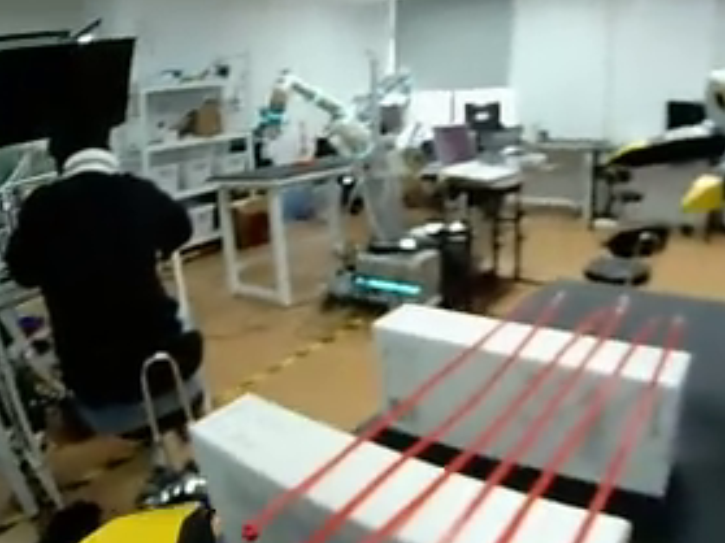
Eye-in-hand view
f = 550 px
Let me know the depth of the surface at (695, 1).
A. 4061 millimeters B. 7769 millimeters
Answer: A
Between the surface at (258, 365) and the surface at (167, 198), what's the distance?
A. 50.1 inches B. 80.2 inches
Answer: A
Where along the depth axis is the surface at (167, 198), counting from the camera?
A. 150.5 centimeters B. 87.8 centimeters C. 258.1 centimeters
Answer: A
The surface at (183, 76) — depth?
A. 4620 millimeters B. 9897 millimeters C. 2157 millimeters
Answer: A
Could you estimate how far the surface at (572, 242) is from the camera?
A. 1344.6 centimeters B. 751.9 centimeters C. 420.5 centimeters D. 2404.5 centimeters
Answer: C
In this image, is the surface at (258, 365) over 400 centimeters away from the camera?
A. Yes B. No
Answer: B
